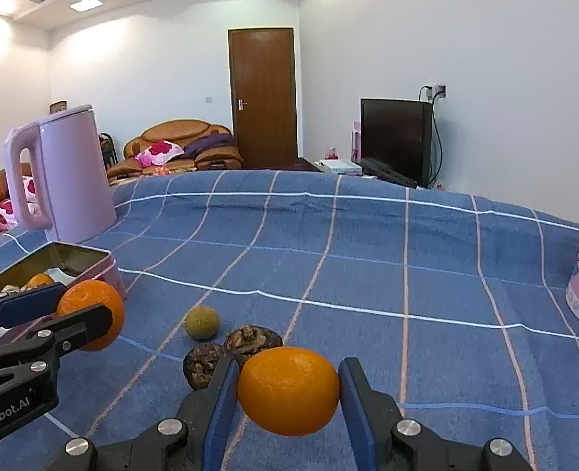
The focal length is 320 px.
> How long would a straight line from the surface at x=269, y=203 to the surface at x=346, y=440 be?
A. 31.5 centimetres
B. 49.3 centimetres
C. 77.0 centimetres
A.
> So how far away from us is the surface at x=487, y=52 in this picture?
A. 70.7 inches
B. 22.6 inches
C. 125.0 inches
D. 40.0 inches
D.
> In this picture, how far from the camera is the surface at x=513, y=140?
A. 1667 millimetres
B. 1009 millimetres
B.
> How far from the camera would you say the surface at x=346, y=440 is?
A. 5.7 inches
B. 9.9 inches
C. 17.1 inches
A.
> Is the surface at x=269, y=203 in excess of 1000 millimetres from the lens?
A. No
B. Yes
A.
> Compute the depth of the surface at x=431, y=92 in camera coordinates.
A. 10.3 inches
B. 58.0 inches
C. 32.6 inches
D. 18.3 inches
B.
